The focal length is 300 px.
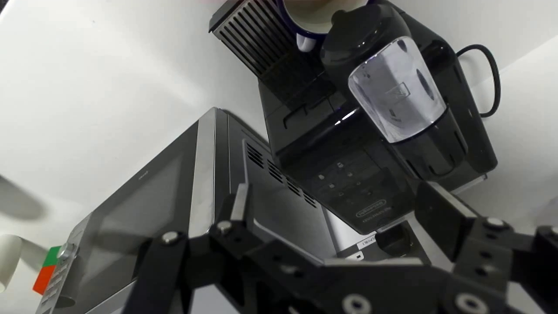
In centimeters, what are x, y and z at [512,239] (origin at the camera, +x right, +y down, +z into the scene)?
(8.3, 2.9, 10.5)

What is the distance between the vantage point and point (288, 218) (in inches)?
17.43

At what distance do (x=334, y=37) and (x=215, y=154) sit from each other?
0.21m

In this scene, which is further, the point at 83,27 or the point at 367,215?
the point at 83,27

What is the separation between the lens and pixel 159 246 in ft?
0.34

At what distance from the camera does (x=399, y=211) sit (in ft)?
1.15

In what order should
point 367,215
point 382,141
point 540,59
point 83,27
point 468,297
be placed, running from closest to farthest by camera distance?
point 468,297 < point 382,141 < point 367,215 < point 83,27 < point 540,59

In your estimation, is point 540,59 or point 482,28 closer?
point 482,28

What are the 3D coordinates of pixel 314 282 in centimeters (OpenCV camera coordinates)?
(1.1, 3.4, 8.0)

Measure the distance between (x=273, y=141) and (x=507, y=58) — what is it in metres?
0.47

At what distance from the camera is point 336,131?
0.26 m

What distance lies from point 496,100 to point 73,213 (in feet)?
2.57

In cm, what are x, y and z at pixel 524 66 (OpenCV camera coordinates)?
(42.9, -15.5, 51.2)

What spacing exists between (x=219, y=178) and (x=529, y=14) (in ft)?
1.73

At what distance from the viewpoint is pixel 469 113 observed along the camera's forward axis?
0.26 m

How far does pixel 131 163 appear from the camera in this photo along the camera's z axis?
551 millimetres

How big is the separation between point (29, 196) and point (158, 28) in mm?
434

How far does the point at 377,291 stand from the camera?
0.08 m

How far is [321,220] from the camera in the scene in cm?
55.2

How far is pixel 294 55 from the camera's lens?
36.9 cm

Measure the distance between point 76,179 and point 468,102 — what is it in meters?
0.62

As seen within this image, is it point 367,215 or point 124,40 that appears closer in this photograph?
point 367,215

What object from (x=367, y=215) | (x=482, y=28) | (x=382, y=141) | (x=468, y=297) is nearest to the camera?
(x=468, y=297)
